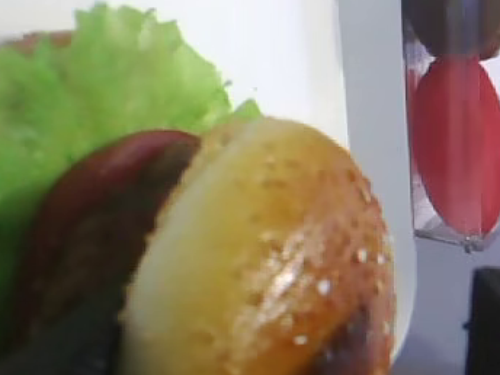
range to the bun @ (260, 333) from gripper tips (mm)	28
